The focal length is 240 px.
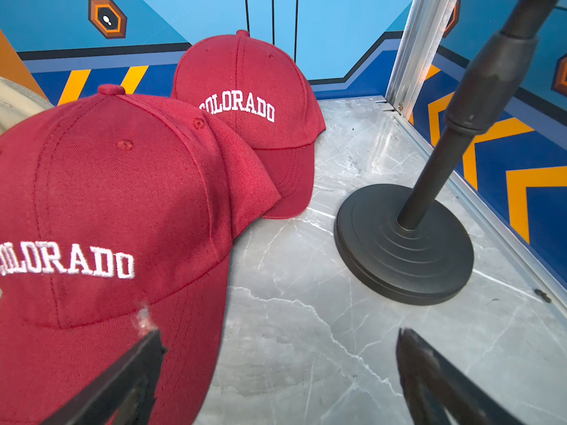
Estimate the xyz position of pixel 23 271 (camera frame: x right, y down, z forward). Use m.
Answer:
(-0.142, 0.030, 0.128)

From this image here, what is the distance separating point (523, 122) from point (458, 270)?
207 millimetres

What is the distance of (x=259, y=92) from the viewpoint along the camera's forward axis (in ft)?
0.79

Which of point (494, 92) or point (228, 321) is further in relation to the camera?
point (228, 321)

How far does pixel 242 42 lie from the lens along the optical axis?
0.811 ft

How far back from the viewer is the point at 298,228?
232mm

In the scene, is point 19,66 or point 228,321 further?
point 19,66

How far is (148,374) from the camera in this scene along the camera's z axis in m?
0.09

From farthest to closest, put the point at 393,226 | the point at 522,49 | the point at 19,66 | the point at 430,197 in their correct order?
the point at 19,66, the point at 393,226, the point at 430,197, the point at 522,49

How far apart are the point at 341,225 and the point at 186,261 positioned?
132 mm

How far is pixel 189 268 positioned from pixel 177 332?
3.7 centimetres

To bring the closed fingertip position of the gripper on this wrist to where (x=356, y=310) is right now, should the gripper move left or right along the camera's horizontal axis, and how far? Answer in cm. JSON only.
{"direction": "right", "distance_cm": 5.6}

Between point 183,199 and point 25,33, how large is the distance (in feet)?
1.30

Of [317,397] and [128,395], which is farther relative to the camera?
[317,397]

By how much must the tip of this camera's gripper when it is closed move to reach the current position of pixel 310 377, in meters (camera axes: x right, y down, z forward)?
(0.018, 0.051, 0.061)

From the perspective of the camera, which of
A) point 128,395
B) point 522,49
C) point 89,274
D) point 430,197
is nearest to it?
point 128,395

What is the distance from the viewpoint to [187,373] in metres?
0.14

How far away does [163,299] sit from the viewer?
0.15m

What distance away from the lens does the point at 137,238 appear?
0.14 meters

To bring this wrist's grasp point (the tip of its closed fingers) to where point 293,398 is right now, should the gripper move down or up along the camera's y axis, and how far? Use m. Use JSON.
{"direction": "down", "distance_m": 0.059}

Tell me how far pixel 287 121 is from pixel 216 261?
164 mm

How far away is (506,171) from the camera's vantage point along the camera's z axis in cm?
29.5

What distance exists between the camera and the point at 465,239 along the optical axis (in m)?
0.21

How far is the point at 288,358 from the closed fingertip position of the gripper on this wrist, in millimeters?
80

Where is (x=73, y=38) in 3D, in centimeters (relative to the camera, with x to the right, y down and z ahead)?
(-29.5, -22.7, 32.3)

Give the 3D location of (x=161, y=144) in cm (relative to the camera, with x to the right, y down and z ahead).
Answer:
(-7.4, -3.9, 14.2)

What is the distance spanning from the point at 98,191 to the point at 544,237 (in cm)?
40.7
